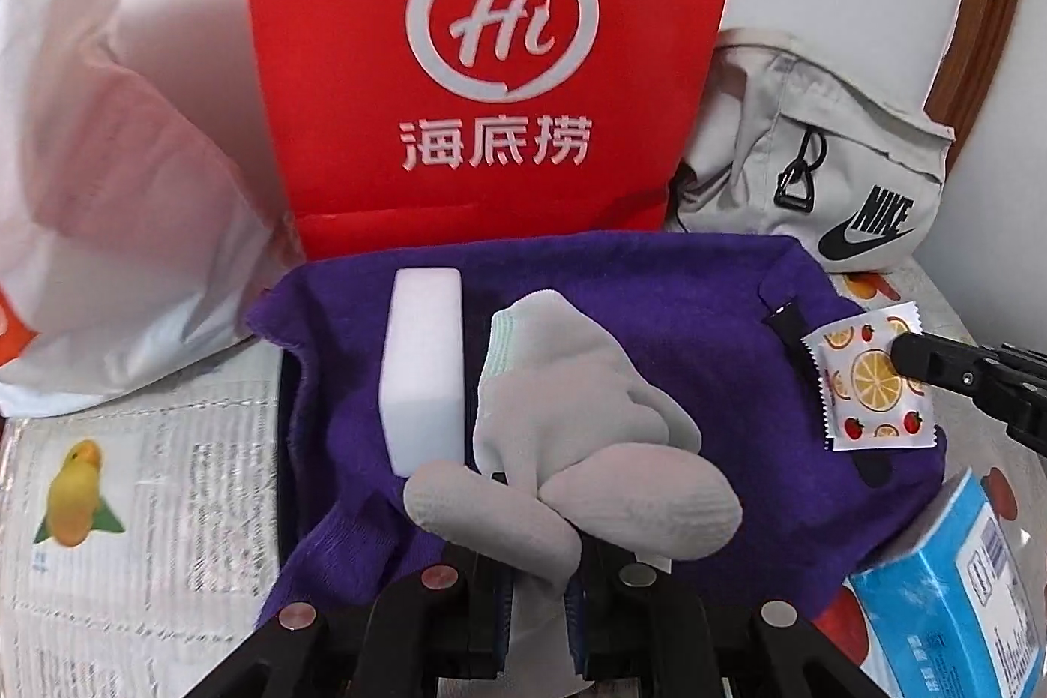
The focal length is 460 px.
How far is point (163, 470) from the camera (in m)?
0.175
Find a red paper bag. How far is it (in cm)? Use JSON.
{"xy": [497, 37], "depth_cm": 16.5}
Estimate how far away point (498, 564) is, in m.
0.084
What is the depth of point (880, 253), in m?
0.321
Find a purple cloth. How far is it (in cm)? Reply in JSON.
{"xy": [692, 330], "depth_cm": 26.9}
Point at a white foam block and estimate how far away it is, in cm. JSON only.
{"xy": [422, 367], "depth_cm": 16.4}
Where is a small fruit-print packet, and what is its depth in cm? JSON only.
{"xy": [872, 375], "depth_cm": 17.1}
